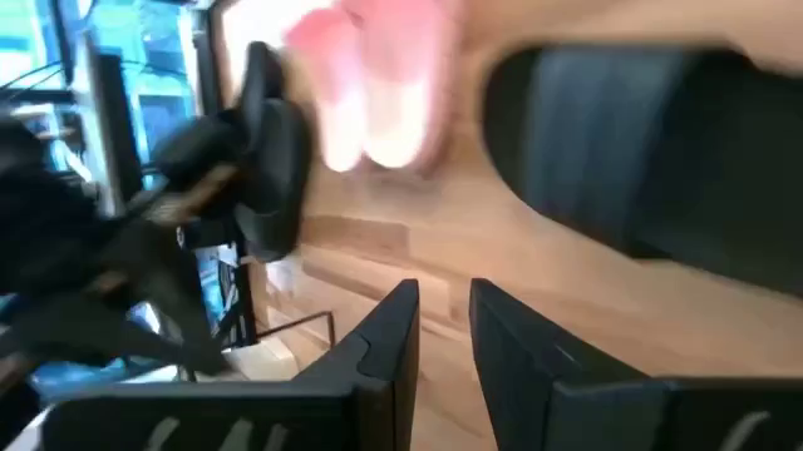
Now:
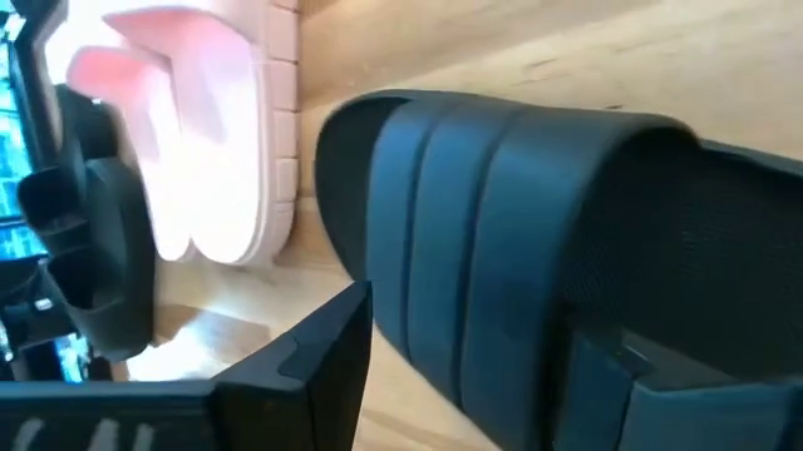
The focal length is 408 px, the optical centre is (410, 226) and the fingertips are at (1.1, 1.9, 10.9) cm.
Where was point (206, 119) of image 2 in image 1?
[384, 64]
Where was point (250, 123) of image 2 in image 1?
[424, 64]
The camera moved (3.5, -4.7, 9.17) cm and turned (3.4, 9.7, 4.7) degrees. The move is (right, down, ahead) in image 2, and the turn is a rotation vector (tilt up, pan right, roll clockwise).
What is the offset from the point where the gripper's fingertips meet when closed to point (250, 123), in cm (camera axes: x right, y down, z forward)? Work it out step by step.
In image 1: (424, 64)
Lens distortion: small
Corrected for the turn = (424, 64) rotated by (-3.4, -9.7, -4.7) degrees = (343, 92)
Disparity in x = 343 − 250 = 93 px
Pixels from centre = 343 − 410 = -67 px
Depth = (focal length × move right − pixels from centre × move ahead) / disparity = (408 × 3.5 − (-67) × 9.17) / 93 = (1428 − (-614.39)) / 93 = 2042.39 / 93 = 22.0 cm
Right of the camera = (x − centre x) × depth / focal length = (250 − 410) × 22.0 / 408 = -8.6 cm
Down from the camera = (y − centre y) × depth / focal length = (123 − 226) × 22.0 / 408 = -5.6 cm
Offset = (right, down, depth) − fingertips = (-8.6, -5.6, 22.0) − (1.1, 1.9, 10.9) = (-9.7, -7.5, 11.1) cm
Between the fingers? no
